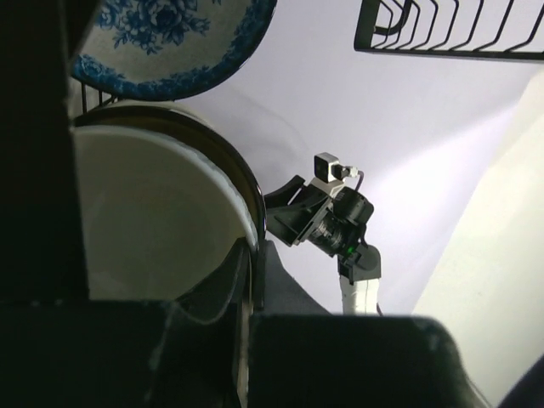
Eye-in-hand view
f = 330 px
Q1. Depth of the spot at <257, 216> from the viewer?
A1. 6.5 in

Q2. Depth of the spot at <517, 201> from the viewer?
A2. 38.7 in

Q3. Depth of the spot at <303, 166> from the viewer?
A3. 30.1 in

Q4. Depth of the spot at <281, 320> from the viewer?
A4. 1.3 in

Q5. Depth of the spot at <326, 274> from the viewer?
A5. 36.2 in

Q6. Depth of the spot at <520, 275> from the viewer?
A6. 45.4 in

